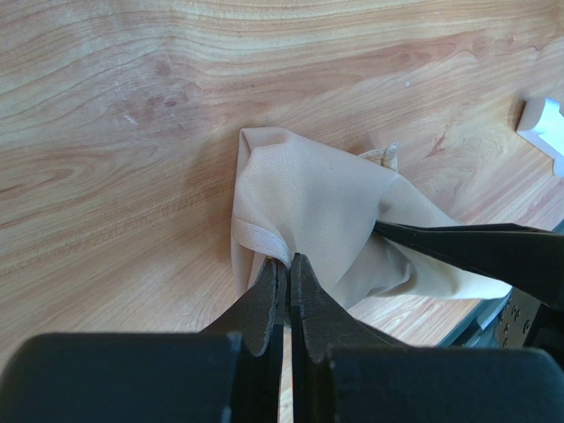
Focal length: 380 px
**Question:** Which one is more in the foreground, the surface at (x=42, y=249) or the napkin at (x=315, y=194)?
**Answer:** The surface at (x=42, y=249).

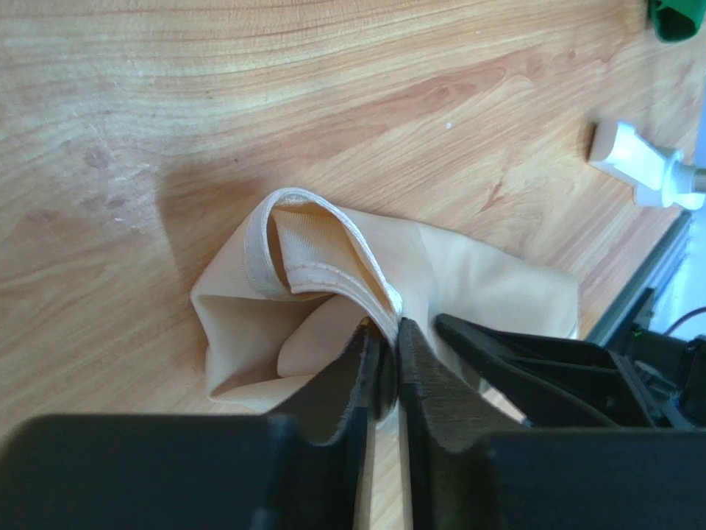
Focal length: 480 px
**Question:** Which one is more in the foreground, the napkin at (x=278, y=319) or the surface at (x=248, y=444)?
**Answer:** The surface at (x=248, y=444).

